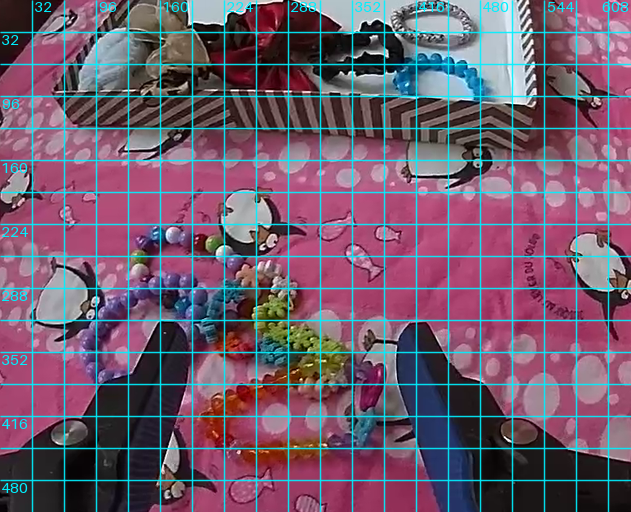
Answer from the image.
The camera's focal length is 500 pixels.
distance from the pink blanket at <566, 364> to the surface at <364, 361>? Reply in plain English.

The pink blanket at <566, 364> and the surface at <364, 361> sit about 9 cm from each other.

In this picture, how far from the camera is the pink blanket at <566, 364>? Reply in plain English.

The estimated depth of the pink blanket at <566, 364> from the camera is 21 cm.

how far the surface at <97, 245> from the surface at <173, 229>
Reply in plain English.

The Euclidean distance from the surface at <97, 245> to the surface at <173, 229> measures 5 cm.

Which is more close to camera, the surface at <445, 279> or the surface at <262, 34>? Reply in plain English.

Comparing the surface at <445, 279> with the surface at <262, 34>, the nearer to the camera is the surface at <445, 279>.

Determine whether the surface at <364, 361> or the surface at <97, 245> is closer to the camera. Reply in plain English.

Depth-wise, of the surface at <364, 361> and the surface at <97, 245>, the nearer is the surface at <364, 361>.

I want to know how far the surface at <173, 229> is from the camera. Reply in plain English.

Judging by eye, the surface at <173, 229> is 27 cm from the camera.

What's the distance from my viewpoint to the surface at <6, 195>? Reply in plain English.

The camera's distance to the surface at <6, 195> comes out to 32 cm.

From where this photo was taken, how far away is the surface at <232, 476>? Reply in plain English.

The camera sees the surface at <232, 476> at a depth of 20 cm.

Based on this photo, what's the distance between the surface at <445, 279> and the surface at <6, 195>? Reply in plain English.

In the real scene, the surface at <445, 279> and the surface at <6, 195> are separated by 30 cm, point to point.

